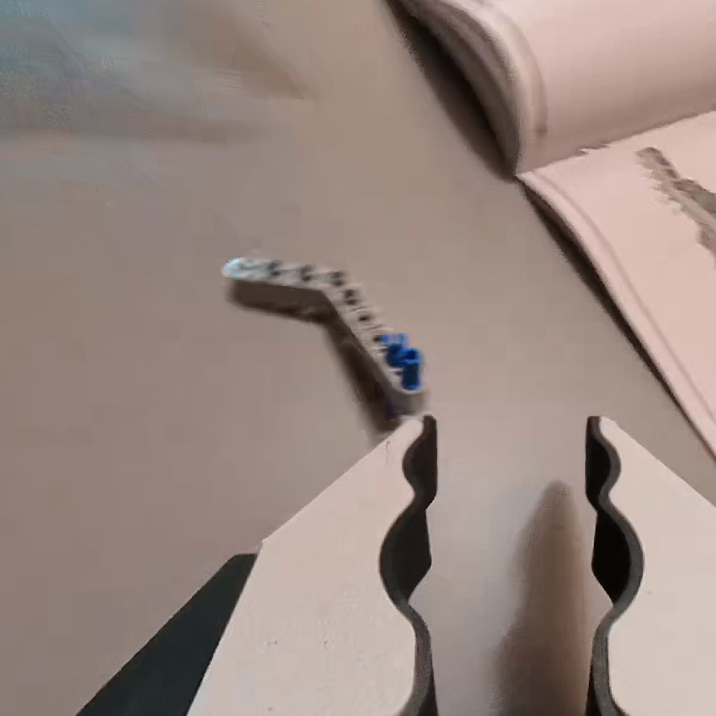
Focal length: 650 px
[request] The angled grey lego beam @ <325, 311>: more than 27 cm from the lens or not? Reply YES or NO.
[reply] NO
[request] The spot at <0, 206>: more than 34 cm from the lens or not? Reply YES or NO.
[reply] NO
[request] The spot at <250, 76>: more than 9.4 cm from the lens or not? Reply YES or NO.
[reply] YES
